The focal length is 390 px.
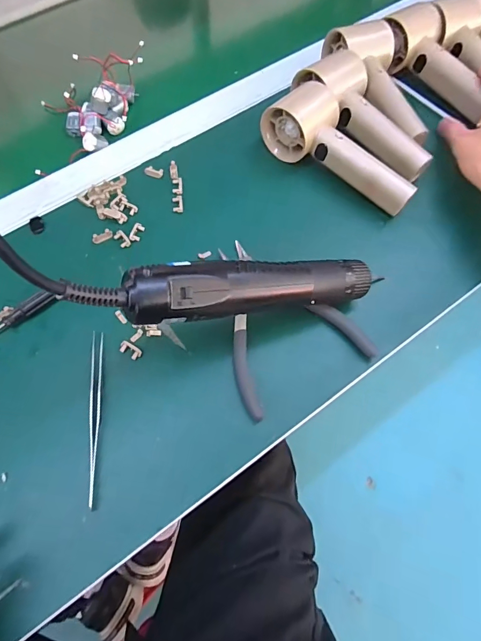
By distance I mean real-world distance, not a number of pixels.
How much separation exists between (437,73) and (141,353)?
427mm

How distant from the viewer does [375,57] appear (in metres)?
0.407

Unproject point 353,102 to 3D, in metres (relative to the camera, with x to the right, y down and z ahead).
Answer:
(0.110, -0.217, 0.384)

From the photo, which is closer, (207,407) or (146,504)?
(146,504)

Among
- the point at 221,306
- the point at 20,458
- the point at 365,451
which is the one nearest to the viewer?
the point at 221,306

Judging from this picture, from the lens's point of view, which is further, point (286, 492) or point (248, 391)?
point (286, 492)

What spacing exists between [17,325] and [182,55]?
1.106m

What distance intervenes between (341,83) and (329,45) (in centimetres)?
7.6

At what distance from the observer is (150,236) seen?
1.191 ft

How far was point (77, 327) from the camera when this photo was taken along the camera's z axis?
1.048 ft

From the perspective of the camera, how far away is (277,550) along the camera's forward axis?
43.7 centimetres

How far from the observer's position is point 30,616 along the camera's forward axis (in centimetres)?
25.0

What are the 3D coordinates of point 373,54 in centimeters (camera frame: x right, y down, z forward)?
(13.9, -28.3, 40.9)

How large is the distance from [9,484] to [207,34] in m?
1.213

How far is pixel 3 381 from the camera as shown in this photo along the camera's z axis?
0.305m

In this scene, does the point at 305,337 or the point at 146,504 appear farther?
the point at 305,337

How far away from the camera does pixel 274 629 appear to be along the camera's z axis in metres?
0.387

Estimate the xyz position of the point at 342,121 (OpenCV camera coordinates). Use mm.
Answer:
(102, -205, 397)

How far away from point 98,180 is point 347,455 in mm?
874

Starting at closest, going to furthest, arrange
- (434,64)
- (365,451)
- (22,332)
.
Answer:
(22,332) → (434,64) → (365,451)

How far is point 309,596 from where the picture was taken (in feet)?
1.448

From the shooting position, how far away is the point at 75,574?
25.8 centimetres

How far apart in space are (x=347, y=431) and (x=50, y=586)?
2.796 feet
